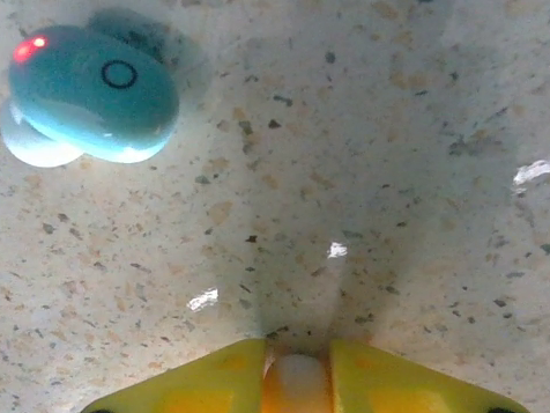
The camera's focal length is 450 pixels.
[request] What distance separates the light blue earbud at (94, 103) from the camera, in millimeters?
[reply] 56 millimeters
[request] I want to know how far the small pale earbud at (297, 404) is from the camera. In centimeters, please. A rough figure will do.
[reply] 8 centimeters
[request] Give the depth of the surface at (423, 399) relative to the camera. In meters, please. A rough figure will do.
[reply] 0.07 meters
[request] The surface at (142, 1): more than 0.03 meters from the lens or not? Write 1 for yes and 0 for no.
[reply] 1
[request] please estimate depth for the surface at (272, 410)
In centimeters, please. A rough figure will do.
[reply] 8 centimeters
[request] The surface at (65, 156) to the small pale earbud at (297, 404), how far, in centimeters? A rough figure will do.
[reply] 6 centimeters
